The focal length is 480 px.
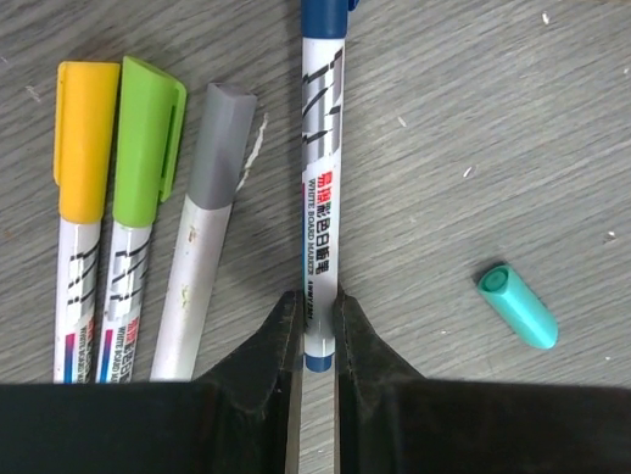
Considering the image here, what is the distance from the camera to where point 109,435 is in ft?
0.104

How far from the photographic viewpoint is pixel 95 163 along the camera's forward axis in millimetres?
120

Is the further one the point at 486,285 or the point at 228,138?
the point at 486,285

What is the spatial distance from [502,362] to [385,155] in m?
0.091

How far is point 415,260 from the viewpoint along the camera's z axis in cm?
14.9

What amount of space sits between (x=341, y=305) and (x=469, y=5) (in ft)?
0.269

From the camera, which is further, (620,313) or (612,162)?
(620,313)

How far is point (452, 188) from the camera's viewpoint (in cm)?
13.9

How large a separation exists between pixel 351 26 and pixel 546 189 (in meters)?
0.074

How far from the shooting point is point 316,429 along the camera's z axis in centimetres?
17.8

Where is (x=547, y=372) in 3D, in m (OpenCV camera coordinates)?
(0.086, 0.050, 0.173)

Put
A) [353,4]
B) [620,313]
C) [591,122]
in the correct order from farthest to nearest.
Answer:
[620,313] > [591,122] > [353,4]

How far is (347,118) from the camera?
0.420 feet

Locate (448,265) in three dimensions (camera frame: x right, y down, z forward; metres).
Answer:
(0.042, 0.009, 0.150)

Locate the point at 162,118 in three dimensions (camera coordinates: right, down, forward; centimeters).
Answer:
(-3.7, -2.9, 11.7)

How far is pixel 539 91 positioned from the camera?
0.418ft

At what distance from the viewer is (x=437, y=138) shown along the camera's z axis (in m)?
0.132

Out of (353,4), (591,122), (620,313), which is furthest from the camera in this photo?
(620,313)

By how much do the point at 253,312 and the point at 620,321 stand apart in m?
0.128

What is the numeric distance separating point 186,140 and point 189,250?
2.9 centimetres

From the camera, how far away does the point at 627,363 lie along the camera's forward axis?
0.571 feet

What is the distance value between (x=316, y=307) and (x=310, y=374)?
39mm

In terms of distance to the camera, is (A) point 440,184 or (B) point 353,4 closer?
(B) point 353,4
